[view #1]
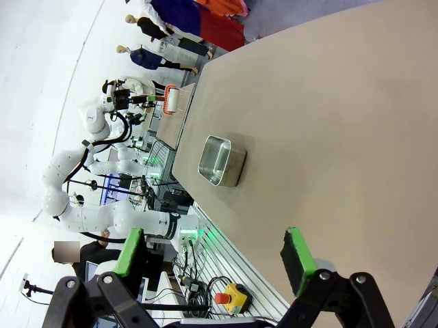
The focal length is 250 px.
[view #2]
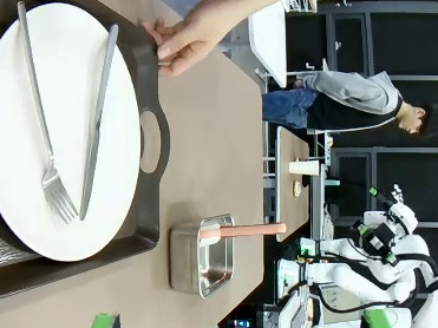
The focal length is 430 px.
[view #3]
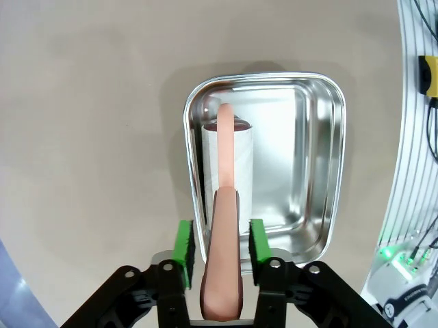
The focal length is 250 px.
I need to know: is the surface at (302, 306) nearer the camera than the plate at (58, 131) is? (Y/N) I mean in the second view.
N
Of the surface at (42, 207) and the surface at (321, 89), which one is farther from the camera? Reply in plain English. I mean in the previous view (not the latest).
The farther one is the surface at (321, 89).
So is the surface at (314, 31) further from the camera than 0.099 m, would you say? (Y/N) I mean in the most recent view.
Y
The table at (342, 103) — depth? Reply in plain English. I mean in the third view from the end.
Its depth is about 0.40 m.
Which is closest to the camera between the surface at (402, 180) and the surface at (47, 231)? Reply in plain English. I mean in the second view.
The closer one is the surface at (47, 231).
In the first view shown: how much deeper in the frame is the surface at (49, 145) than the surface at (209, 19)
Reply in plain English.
Looks like 1.67 m.
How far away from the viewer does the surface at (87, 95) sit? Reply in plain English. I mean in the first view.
4.04 m from the camera.
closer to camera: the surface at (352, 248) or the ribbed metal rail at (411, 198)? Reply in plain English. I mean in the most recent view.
The surface at (352, 248) is closer.
